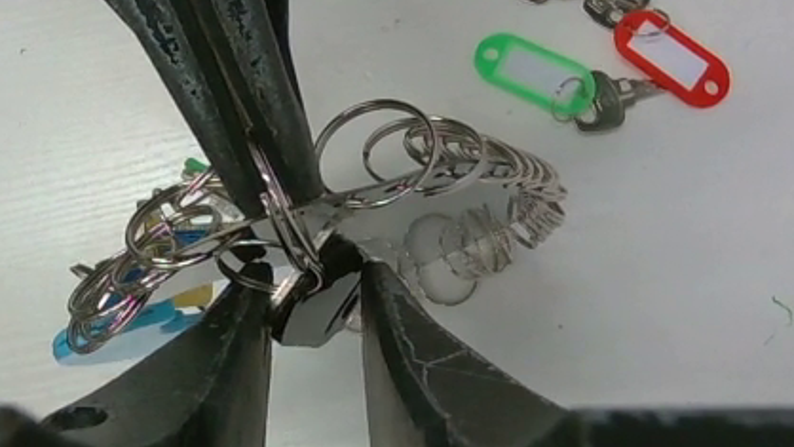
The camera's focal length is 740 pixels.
1. Which horizontal direction should the red tag @ (650, 40) be moved so that it is in the centre of the image, not off to one side?
left
2. If we moved the green tag @ (540, 75) instead of the camera, which way sideways would it need to go to be horizontally centred in the photo?
left
3. Does 0.4 m of forward motion overshoot the red tag @ (650, 40), in terms of where the gripper's fingertips end up?
yes
4. Advancing 0.3 m: do the gripper fingertips stop short of the green tag @ (540, 75)?
no
